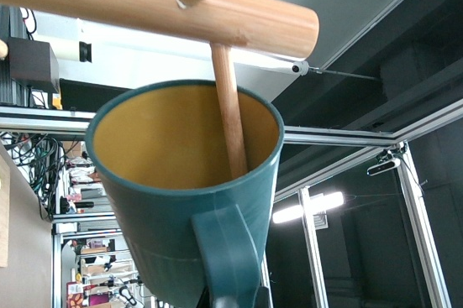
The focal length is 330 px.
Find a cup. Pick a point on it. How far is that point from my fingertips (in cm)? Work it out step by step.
Where the fingertips would meet: at (235, 304), depth ≈ 16.4 cm
Cup: at (194, 223), depth ≈ 11.2 cm
Ahead = object depth − fingertip depth = 11.2 − 16.4 = -5.2 cm
Right of the fingertips ≈ -1.1 cm
Down from the fingertips ≈ -4.8 cm
Distance = √(ahead² + right² + down²) = √((-5.2)² + (-1.1)² + (-4.8)²) = 7.2 cm
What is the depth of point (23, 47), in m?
0.67
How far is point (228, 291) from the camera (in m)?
0.11
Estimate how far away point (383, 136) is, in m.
1.12
